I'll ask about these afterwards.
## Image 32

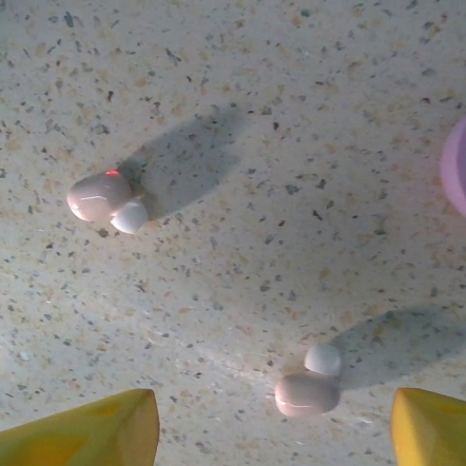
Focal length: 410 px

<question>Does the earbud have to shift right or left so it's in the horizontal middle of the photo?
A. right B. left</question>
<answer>A.</answer>
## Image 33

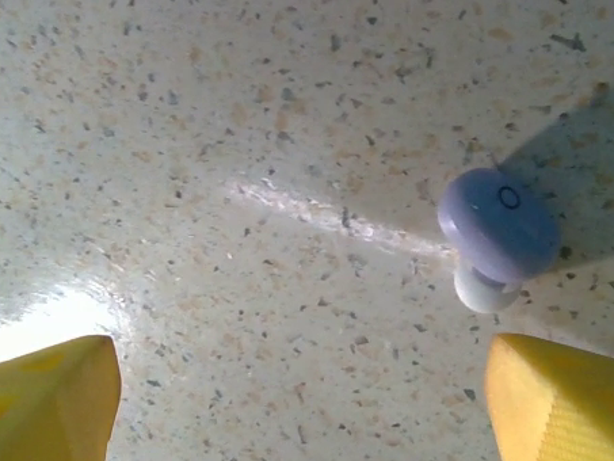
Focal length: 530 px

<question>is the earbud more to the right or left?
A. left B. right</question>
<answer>B.</answer>
